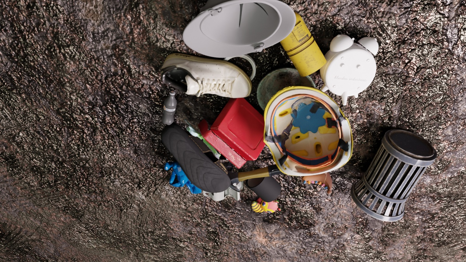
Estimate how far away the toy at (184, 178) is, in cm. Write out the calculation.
Opposite edges: (166, 162), (194, 193)
Actual size ≈ 14.0 cm
Size in the image = √((194 - 166)² + (193 - 162)²) = 42 px
Focal length ≈ 330 px
Distance from the camera = focal length × actual size / size in the image = 330 × 14.0 / 42 = 110.0 cm
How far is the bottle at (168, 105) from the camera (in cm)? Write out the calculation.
Opposite edges: (172, 90), (167, 125)
Actual size ≈ 10.0 cm
Size in the image = √((172 - 167)² + (125 - 90)²) = 35 px
Distance from the camera = focal length × actual size / size in the image = 330 × 10.0 / 35 = 94.3 cm
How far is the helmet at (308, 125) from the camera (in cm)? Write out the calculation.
Opposite edges: (304, 86), (304, 176)
Actual size ≈ 23.0 cm
Size in the image = 176 - 86 = 90 px
Distance from the camera = focal length × actual size / size in the image = 330 × 23.0 / 90 = 84.3 cm
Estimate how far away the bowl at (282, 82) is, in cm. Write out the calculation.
Opposite edges: (257, 100), (310, 77)
Actual size ≈ 15.6 cm
Size in the image = √((310 - 257)² + (100 - 77)²) = 58 px
Distance from the camera = focal length × actual size / size in the image = 330 × 15.6 / 58 = 88.8 cm
